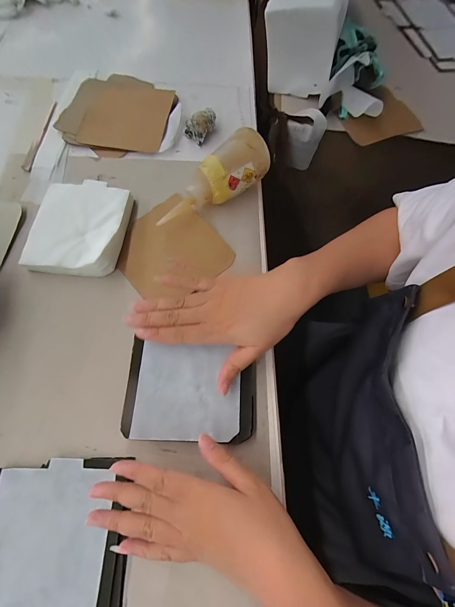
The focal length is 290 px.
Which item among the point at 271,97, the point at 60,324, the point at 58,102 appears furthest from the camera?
the point at 271,97

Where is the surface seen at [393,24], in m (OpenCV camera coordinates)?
(0.382, -0.643, 0.663)

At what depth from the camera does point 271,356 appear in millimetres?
323

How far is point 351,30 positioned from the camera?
0.497 metres

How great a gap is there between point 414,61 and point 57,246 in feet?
2.502

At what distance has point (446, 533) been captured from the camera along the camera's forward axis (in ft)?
0.652

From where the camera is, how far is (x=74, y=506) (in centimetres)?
26.7

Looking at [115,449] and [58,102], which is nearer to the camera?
[115,449]

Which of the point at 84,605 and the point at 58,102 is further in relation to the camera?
the point at 58,102

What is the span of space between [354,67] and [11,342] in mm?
643

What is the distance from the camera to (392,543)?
0.244m

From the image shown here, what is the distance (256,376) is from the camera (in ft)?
1.040

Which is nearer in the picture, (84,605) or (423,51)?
(84,605)

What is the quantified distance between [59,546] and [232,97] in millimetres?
624

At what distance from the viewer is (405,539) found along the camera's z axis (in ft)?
0.751

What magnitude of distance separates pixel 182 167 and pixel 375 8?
70.1 centimetres

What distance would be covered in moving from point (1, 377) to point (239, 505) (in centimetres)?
27.8

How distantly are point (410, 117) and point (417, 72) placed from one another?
0.609 ft

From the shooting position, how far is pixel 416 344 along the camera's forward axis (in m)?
0.245

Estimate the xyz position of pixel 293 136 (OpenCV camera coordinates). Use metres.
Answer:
(0.118, -0.296, 0.512)

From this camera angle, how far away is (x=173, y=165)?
428 mm

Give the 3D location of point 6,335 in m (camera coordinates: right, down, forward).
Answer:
(-0.252, 0.037, 0.328)

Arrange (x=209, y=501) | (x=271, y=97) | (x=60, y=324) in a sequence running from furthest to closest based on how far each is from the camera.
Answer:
1. (x=271, y=97)
2. (x=60, y=324)
3. (x=209, y=501)
